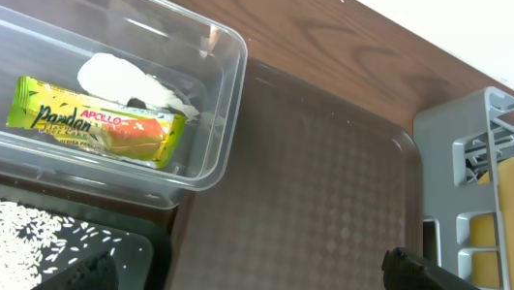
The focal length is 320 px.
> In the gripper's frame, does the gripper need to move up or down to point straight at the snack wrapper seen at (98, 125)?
down
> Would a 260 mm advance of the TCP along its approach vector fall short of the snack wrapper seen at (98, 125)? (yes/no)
no
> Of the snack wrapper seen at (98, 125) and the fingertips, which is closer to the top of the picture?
the snack wrapper seen at (98, 125)
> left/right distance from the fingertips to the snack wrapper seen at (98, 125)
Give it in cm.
left 13.0 cm
